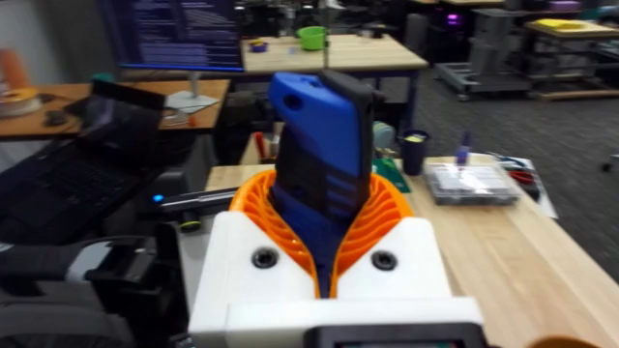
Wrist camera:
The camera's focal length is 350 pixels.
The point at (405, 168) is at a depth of 970 mm.
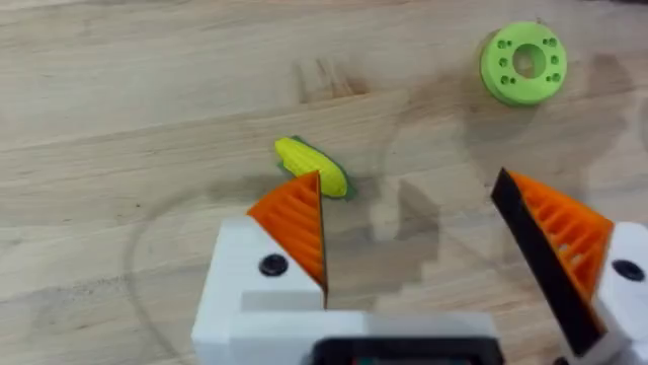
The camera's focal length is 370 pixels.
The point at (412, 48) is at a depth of 404 mm.
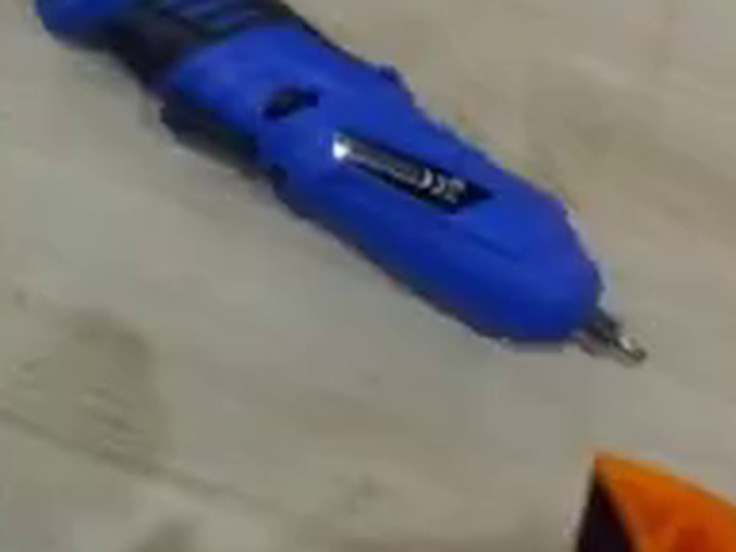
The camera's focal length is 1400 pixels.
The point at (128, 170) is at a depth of 470 mm.
